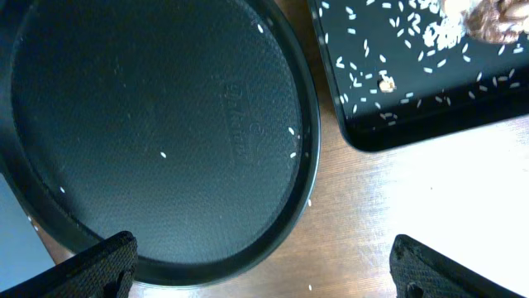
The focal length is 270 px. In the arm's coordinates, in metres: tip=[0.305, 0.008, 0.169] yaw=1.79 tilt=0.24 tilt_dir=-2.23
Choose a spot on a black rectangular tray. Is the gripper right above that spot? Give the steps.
Black rectangular tray: at (455, 103)
Where the gripper would land: (290, 140)
Error right in the image ≈ 0.142 m
Error up in the image ≈ 0.038 m
Image right, in the arm's axes = (cos(yaw), sin(yaw)) = (cos(1.79), sin(1.79)) = (-0.217, 0.976)
Image up, in the arm's axes = (-sin(yaw), cos(yaw)) = (-0.976, -0.217)
Move = error right × image right + error up × image up = 0.142 × (-0.217, 0.976) + 0.038 × (-0.976, -0.217) = (-0.068, 0.130) m
New position = tip + move = (0.305, 0.008) + (-0.068, 0.130) = (0.237, 0.138) m
Distance to move = √((-0.068)² + 0.130²) = 0.147 m
Lined up (within 0.02 m)? 0.147 ≥ 0.02, so no
